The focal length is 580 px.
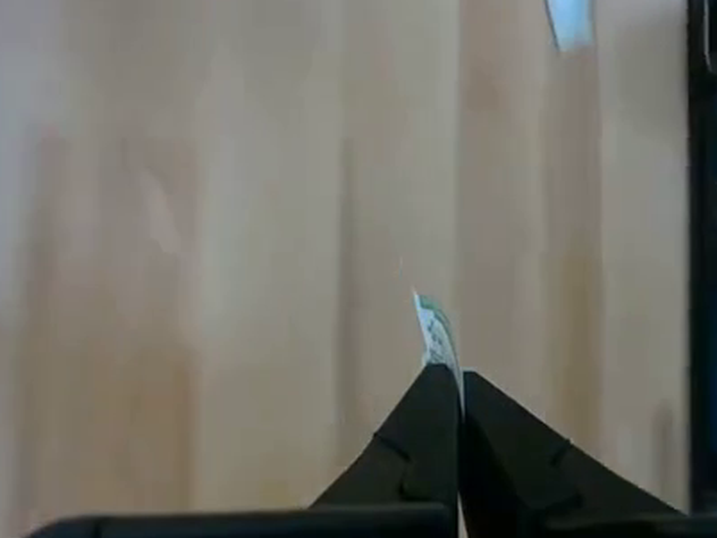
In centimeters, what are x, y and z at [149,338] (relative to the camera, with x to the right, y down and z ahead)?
(-5.7, 1.9, 16.3)

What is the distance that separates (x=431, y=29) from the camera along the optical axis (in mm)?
210

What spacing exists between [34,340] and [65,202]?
36 mm

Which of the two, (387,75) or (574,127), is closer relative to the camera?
(387,75)

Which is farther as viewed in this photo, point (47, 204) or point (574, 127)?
point (574, 127)

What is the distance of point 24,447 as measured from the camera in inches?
5.86

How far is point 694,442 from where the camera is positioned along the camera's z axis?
0.266 metres

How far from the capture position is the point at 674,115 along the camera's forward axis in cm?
27.0

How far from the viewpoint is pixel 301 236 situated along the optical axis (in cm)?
18.4

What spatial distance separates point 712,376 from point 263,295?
23.1 centimetres

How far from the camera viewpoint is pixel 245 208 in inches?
6.97

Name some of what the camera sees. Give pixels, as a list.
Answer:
- small packet [431,331]

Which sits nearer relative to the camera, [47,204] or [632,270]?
[47,204]

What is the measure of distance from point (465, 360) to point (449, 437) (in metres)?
0.136

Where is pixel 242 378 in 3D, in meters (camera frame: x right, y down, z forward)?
(-0.034, 0.032, 0.174)

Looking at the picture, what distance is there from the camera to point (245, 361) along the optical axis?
174 mm

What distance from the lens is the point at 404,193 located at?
20.1 cm
